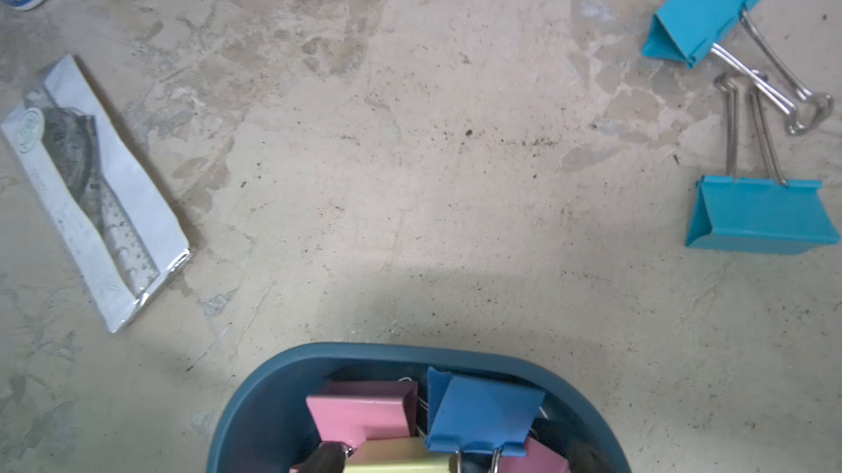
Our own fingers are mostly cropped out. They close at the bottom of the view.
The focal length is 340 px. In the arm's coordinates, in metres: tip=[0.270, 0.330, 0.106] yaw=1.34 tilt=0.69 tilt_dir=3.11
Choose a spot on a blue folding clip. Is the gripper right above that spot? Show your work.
Blue folding clip: pixel (483, 415)
Where the gripper would land: (476, 426)
Gap right in the image ≈ 0.003 m
Gap up in the image ≈ 0.005 m
Image right, in the arm's axes = (cos(yaw), sin(yaw)) = (cos(1.34), sin(1.34)) = (0.229, 0.973)
Image up, in the arm's axes = (-sin(yaw), cos(yaw)) = (-0.973, 0.229)
Move = gap right * image right + gap up * image up = 0.003 * (0.229, 0.973) + 0.005 * (-0.973, 0.229) = (-0.004, 0.004) m
Target = tip + move = (0.270, 0.330) + (-0.004, 0.004) = (0.266, 0.334) m
Length of the move = sqrt((-0.004)^2 + 0.004^2) = 0.006 m
Lined up (within 0.02 m)? 0.006 < 0.02, so yes
